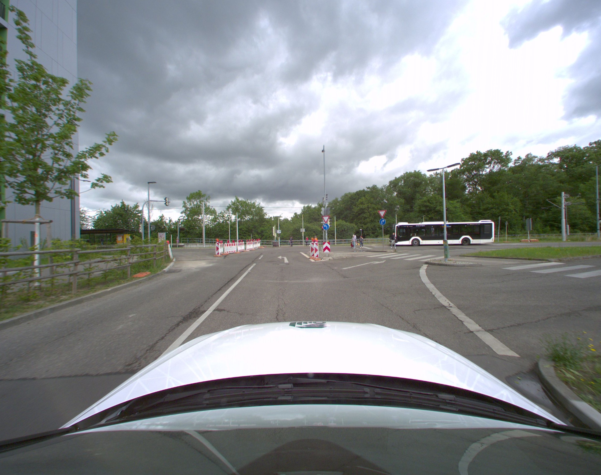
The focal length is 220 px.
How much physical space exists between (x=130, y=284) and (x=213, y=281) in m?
2.46

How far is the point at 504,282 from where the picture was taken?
768 cm

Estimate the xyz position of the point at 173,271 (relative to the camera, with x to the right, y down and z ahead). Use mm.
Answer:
(-6261, 1650, 10707)

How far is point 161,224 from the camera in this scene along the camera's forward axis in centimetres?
5049

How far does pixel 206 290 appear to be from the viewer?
6.59m

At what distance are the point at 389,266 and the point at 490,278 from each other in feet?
13.8

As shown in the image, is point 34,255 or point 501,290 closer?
point 34,255

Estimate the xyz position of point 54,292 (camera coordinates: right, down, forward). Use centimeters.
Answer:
(-607, 134, 545)

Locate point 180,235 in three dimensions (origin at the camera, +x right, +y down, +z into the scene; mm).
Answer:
(-27688, -112, 49951)

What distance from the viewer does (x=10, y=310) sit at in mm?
4416

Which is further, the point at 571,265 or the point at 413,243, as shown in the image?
the point at 413,243

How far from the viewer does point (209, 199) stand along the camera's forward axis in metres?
52.1

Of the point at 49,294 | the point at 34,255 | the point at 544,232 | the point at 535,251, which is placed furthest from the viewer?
the point at 544,232

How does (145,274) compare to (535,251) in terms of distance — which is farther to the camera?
(535,251)

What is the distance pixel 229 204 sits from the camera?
5395 cm

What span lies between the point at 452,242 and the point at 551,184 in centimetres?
5151

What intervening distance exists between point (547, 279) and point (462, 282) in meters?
3.39

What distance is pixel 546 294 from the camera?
6.15 m

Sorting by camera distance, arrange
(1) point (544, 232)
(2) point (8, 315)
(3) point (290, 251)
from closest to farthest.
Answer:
(2) point (8, 315) → (3) point (290, 251) → (1) point (544, 232)

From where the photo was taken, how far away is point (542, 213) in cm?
6175

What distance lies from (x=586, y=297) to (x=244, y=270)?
11383 millimetres

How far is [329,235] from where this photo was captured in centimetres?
5186

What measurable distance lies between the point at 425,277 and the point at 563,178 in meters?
82.5
